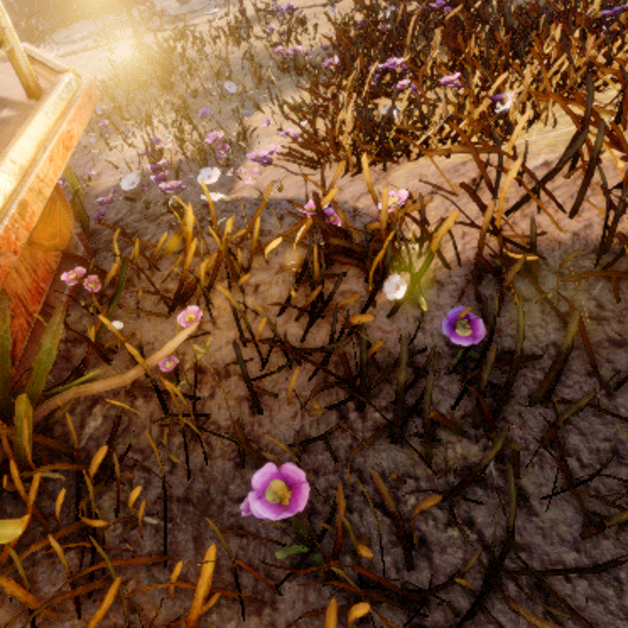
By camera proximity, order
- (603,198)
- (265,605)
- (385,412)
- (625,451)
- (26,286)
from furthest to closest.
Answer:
(26,286) > (603,198) > (385,412) > (625,451) > (265,605)

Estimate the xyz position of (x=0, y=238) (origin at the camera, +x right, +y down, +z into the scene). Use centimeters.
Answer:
(-110, -26, 174)

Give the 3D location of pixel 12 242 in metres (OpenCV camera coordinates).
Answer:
(-1.10, -0.26, 1.81)

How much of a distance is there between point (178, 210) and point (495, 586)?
286cm

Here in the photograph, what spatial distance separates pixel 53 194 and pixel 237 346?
1.88 metres

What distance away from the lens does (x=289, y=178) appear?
4436 millimetres

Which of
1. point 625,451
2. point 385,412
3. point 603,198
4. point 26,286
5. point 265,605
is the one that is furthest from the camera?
point 26,286

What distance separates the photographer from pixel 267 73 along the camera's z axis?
648 cm

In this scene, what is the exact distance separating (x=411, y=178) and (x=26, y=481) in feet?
9.29

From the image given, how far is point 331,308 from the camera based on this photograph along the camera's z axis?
250cm

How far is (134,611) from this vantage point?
187 cm

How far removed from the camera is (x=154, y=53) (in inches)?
318

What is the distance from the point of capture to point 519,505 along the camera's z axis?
6.24 feet

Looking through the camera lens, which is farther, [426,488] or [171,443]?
[171,443]

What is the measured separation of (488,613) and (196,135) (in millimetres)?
5605

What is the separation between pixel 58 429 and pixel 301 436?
1.19 meters

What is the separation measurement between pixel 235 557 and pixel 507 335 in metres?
1.33

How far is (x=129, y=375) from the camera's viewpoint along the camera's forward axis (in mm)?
2368

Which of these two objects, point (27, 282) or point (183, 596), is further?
point (27, 282)

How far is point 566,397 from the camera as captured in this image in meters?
2.10

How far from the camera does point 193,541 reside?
6.60 feet

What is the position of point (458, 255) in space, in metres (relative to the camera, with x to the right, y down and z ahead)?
(0.63, -0.28, 2.56)

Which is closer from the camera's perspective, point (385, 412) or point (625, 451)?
point (625, 451)
